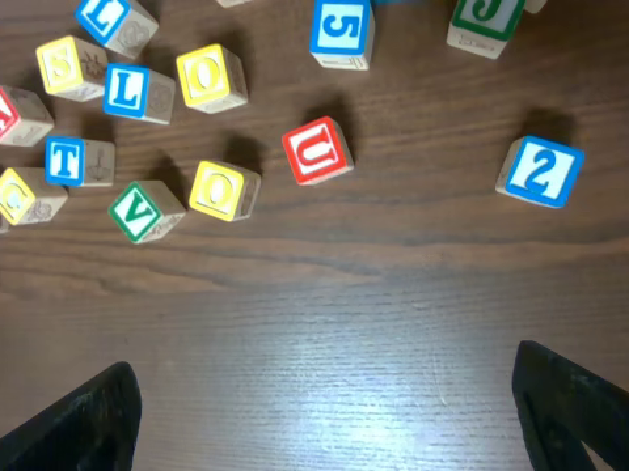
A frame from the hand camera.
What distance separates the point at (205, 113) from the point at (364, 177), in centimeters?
Straight line: 11.4 cm.
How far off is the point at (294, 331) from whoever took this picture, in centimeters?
The camera is 28.4 cm from the point at (294, 331).
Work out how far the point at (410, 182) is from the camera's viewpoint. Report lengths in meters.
The camera is 0.255 m from the point at (410, 182).
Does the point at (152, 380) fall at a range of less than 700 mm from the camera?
Yes.
